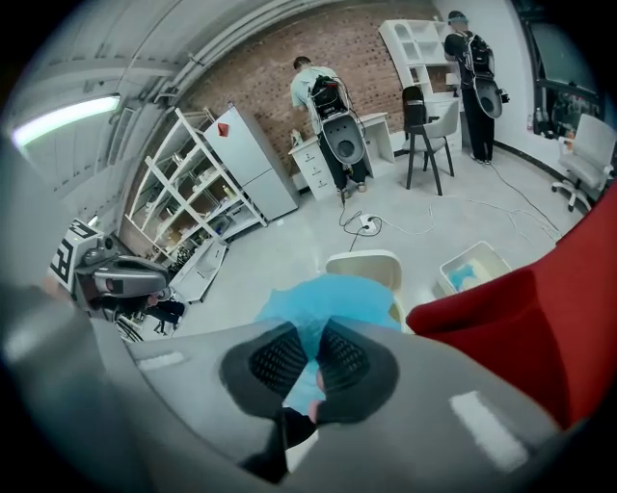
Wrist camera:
Q: distance between the spot at (442, 235) and the spot at (280, 141)?
1) 1.0 metres
2) 2.2 metres
3) 1.5 metres
Answer:
2)
Q: distance between the spot at (228, 307) and the spot at (327, 148)?
1) 2.8 metres
2) 1.9 metres
Answer:
2)
Q: distance between the spot at (415, 163) and the spot at (247, 144)?
1) 2.1 metres
2) 1.1 metres
Answer:
1)
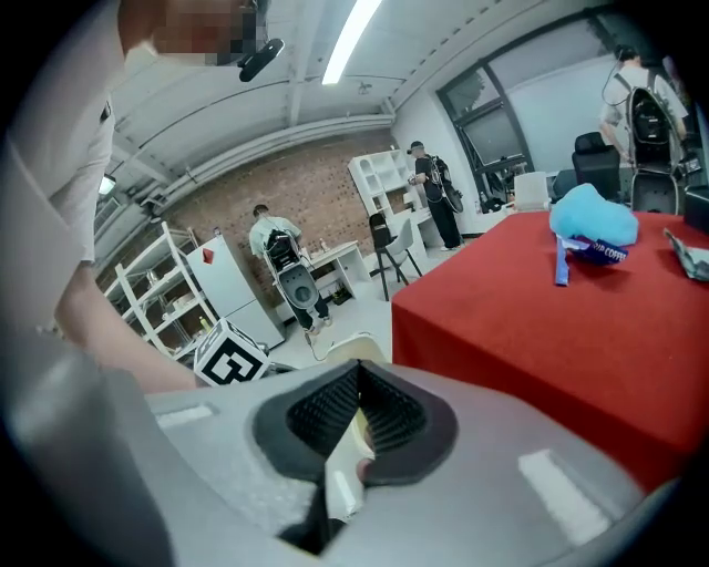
Q: distance between the spot at (470, 177) and the spot at (358, 182)?
1) 2.5 metres
2) 1.8 metres
Answer:
2)
Q: distance between the spot at (223, 255) and the spot at (215, 315)?
1) 0.7 metres
2) 0.3 metres
Answer:
1)
Q: distance between the spot at (411, 153) and the spot at (205, 223)?
1) 3.2 metres
2) 6.6 metres
Answer:
1)
